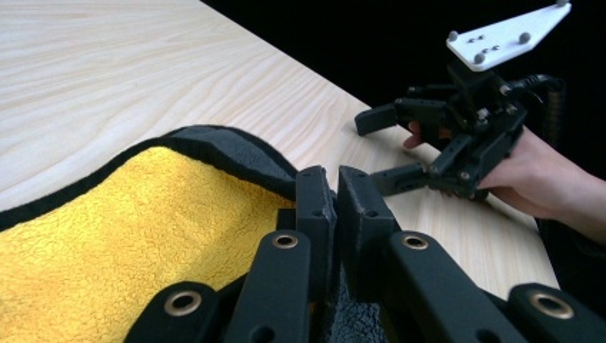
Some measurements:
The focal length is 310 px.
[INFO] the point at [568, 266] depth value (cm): 29.8
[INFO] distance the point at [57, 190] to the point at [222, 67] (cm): 20.1
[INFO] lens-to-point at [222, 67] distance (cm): 30.7
